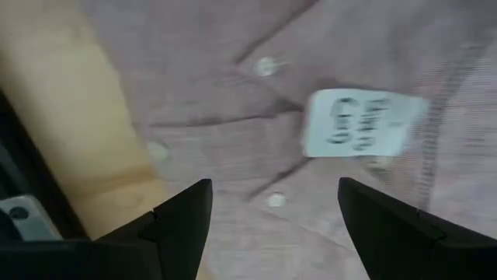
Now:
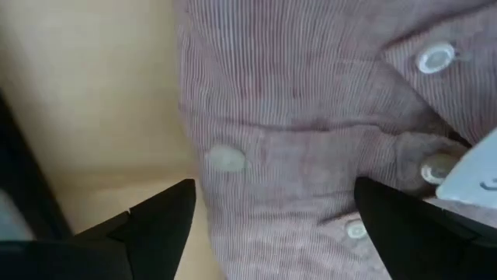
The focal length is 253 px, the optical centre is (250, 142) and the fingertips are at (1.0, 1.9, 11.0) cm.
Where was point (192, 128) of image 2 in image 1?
[141, 136]
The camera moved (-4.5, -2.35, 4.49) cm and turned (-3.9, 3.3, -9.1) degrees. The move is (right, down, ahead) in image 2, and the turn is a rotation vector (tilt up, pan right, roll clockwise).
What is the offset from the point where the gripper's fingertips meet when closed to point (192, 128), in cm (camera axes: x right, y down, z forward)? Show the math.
In image 1: (141, 136)
Lens distortion: small
With the camera's turn undone = (141, 136) rotated by (3.9, -3.3, 9.1) degrees = (126, 99)
Disparity in x = 126 - 192 = -66 px
Pixels from centre = 126 - 250 = -124 px
Depth = (focal length · move right - pixels from centre · move ahead) / disparity = (253 · (-4.5) - (-124) · 4.49) / (-66) = (-1138.5 - (-556.76)) / (-66) = -581.74 / (-66) = 8.8 cm
Right of the camera = (x - centre x) · depth / focal length = (192 - 250) · 8.8 / 253 = -2.0 cm
Down from the camera = (y - centre y) · depth / focal length = (128 - 142) · 8.8 / 253 = -0.5 cm
Offset = (right, down, depth) - fingertips = (-2.0, -0.5, 8.8) - (1.0, 1.9, 11.0) = (-3.0, -2.4, -2.2) cm
Would closing now pinch that exact spot? no
